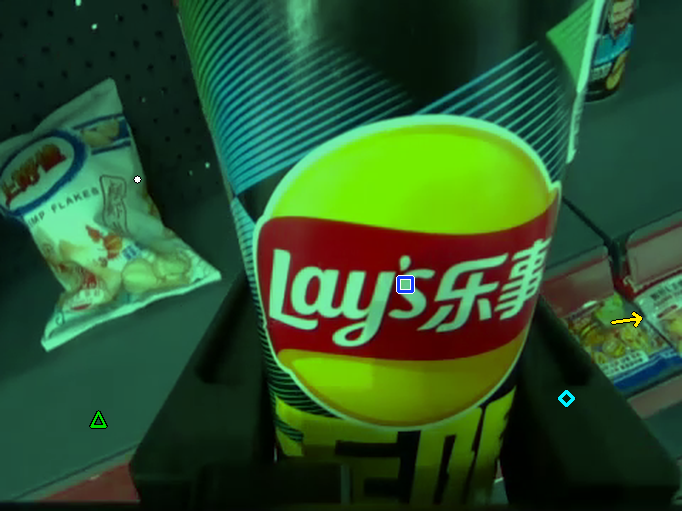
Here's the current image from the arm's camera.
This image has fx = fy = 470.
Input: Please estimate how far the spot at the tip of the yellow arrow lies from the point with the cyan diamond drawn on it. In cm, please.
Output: It comes to 76.5 cm.
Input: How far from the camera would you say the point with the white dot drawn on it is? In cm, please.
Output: That's 46.2 cm.
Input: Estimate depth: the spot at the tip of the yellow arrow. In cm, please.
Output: Approximately 70.5 cm.
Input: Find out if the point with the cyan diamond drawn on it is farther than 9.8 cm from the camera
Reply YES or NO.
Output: NO
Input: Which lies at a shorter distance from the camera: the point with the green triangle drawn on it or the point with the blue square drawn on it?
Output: The point with the blue square drawn on it sits closer.
